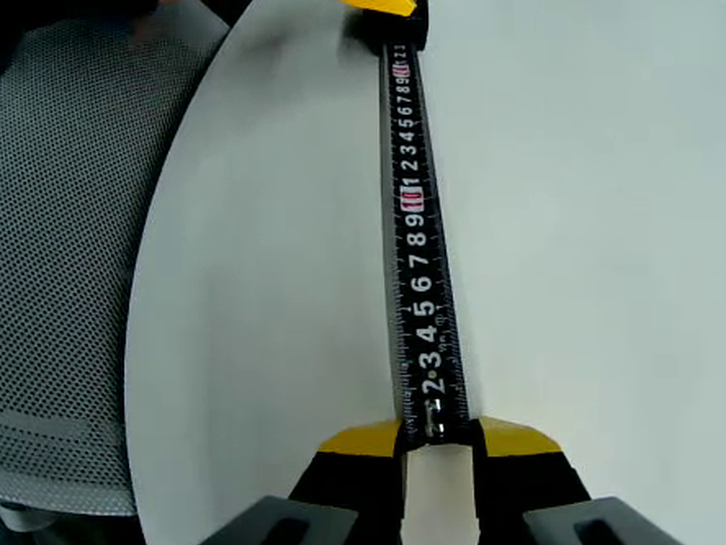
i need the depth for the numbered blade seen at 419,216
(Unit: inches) 5.6 in.
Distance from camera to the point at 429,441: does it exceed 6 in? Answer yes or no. No.
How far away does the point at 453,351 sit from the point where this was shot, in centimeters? 12.1 cm.
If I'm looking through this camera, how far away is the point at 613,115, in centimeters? 16.2 cm.
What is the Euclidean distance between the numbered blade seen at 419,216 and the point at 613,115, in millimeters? 155 mm.
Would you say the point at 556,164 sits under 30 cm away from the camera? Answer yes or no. Yes.
